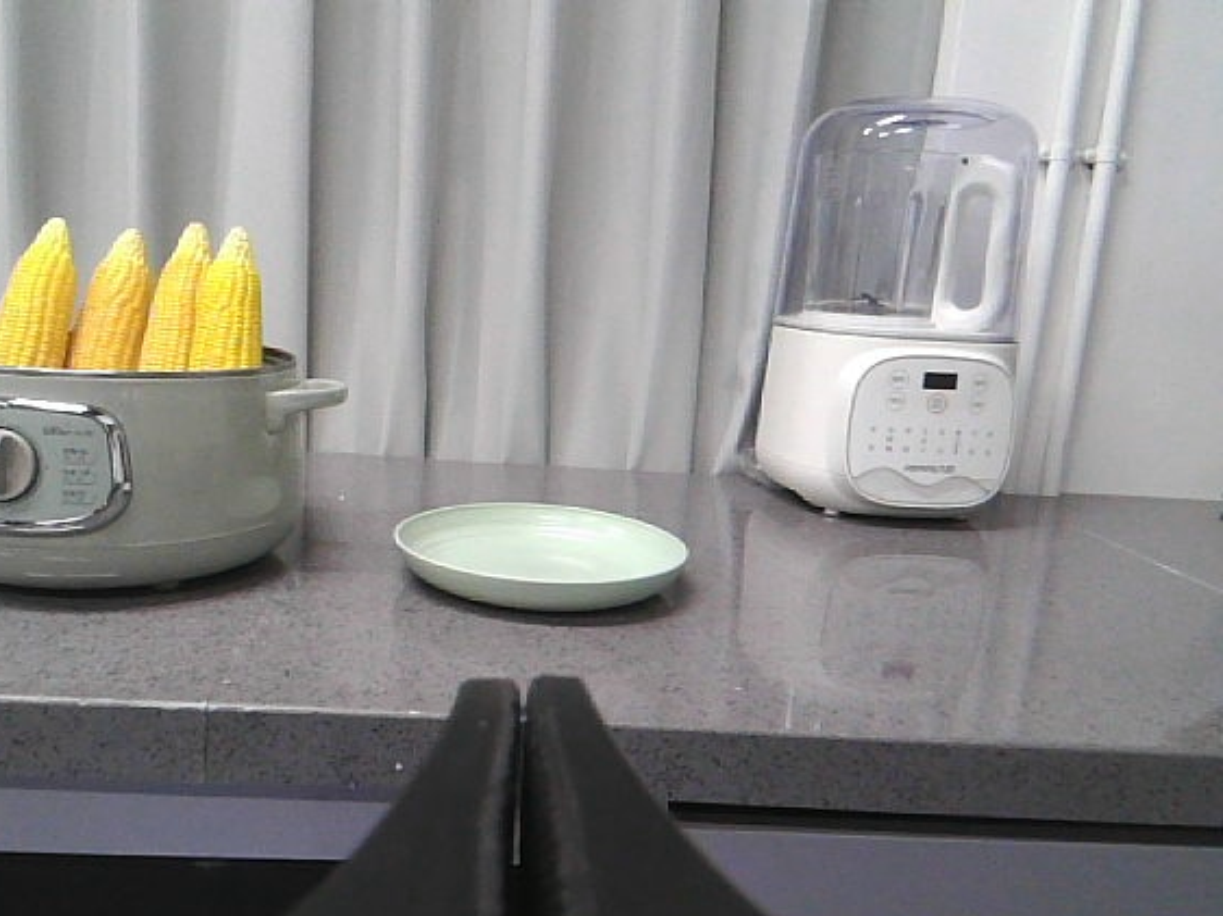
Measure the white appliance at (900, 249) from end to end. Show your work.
Physical size ≈ 35.7 cm
Edges: (877, 512), (914, 100)
Size in the image = sqrt((914 - 877)^2 + (512 - 100)^2) = 414 px
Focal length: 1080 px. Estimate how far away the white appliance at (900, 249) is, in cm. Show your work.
Distance = focal length * physical size / size in the image = 1080 * 35.7 / 414 = 93.1 cm
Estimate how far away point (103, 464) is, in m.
0.596
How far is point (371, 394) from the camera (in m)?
1.129
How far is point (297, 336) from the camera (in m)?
1.095
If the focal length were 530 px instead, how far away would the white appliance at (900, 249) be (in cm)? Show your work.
Distance = focal length * physical size / size in the image = 530 * 35.7 / 414 = 45.7 cm
